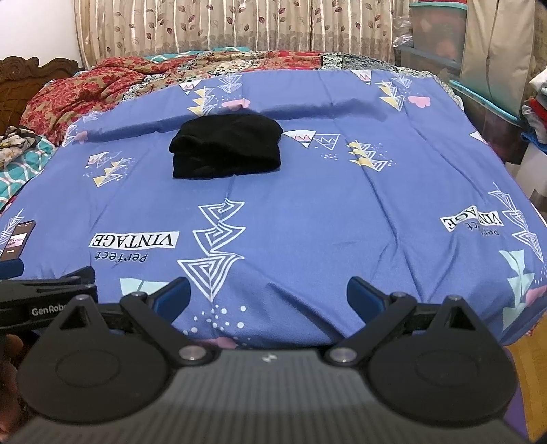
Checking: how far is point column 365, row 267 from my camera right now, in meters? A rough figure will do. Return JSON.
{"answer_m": 0.30}
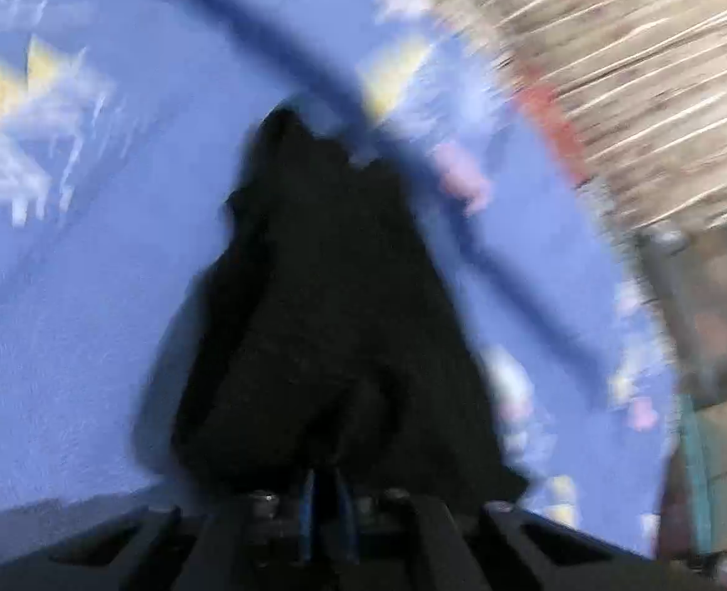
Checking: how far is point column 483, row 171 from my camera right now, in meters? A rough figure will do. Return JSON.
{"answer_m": 0.46}
